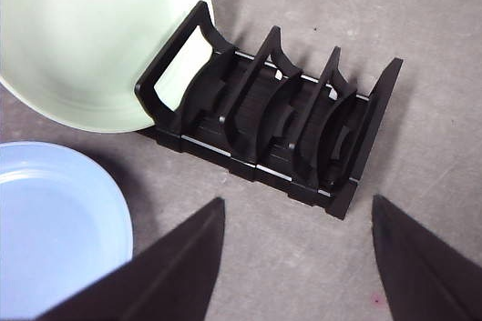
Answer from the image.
I need to move sideways to line up with the blue plate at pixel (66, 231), and the move is 17.7 cm to the left.
The depth of the blue plate is 31.5 cm.
